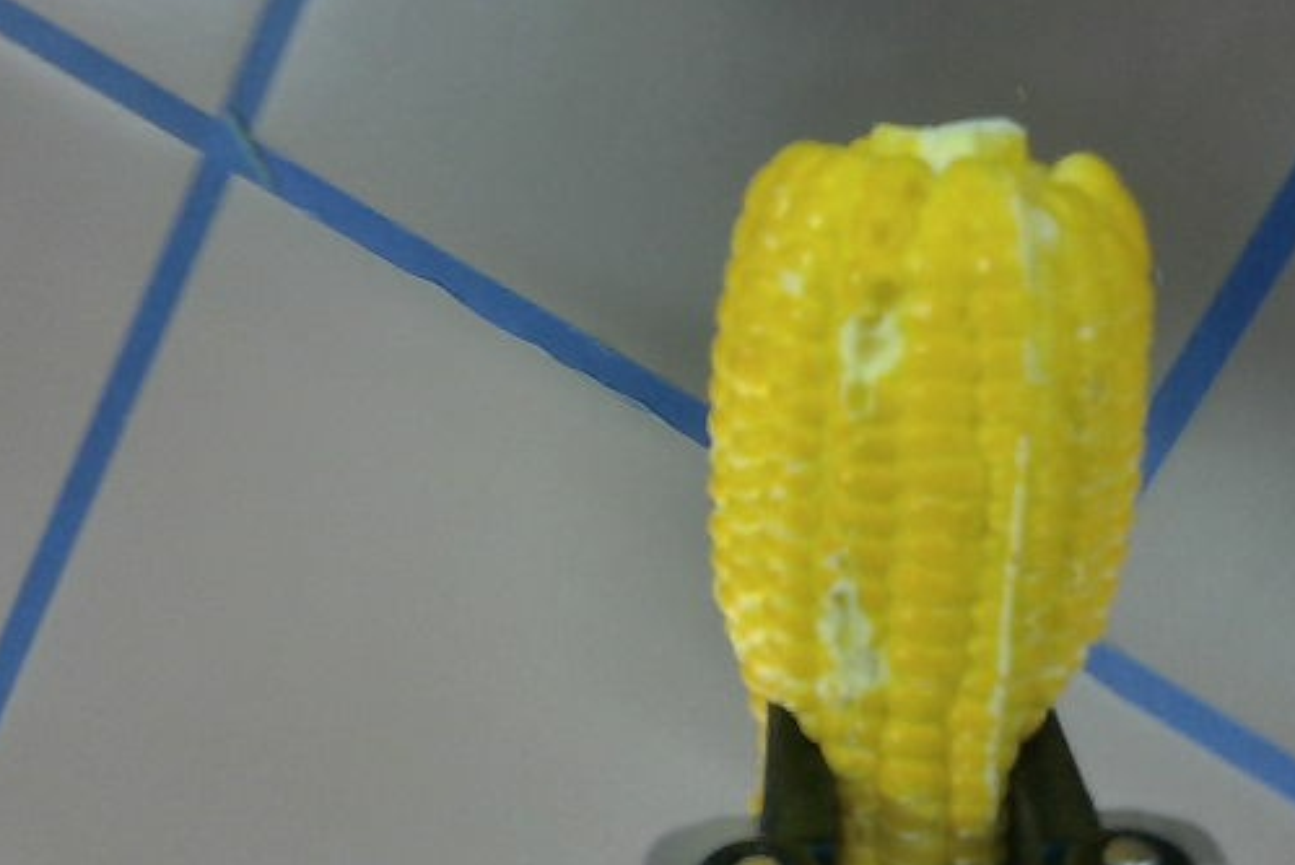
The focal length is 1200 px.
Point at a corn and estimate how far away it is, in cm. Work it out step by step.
Pixel: (930, 390)
Edge pixels: (711, 521), (1125, 547)
Span in pixels = sqrt((1125 - 711)^2 + (547 - 521)^2) = 415 px
Actual span ≈ 4.4 cm
Depth = focal length * actual span / span in pixels = 1200 * 4.4 / 415 = 12.7 cm
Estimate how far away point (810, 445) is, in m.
0.119
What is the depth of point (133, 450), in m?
0.322
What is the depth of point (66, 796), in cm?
34.1
